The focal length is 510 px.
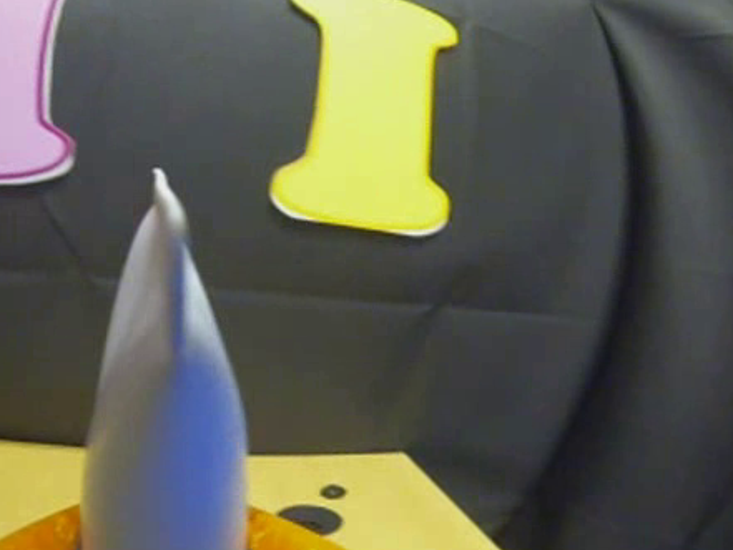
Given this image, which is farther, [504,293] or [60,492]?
[504,293]

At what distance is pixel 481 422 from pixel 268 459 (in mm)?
271

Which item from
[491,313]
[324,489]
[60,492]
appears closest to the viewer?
[60,492]

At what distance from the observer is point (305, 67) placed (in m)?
0.386

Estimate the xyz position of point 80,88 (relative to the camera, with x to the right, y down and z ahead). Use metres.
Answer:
(-0.196, -0.169, 0.310)

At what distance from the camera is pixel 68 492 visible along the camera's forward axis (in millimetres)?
302

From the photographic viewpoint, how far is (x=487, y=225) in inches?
19.81

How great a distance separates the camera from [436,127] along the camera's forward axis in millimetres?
453

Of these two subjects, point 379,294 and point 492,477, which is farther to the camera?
point 492,477

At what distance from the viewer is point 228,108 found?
14.42 inches

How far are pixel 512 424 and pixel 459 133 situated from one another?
398mm

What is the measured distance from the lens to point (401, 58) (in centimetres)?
42.4

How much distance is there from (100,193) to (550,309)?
0.505 metres

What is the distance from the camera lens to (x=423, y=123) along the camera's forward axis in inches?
17.54

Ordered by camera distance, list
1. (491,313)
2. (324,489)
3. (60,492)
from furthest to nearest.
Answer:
(491,313) > (324,489) > (60,492)

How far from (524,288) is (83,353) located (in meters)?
0.461

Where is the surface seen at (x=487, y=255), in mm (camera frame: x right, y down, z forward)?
(131, -26, 512)

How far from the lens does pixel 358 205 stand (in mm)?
433

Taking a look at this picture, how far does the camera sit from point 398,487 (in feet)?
1.458

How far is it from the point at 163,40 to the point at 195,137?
9.7 centimetres

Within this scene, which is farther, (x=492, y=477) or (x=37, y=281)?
(x=492, y=477)

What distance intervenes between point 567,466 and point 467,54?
587 millimetres

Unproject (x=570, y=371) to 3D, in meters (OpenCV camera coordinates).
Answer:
(0.299, 0.129, 0.630)
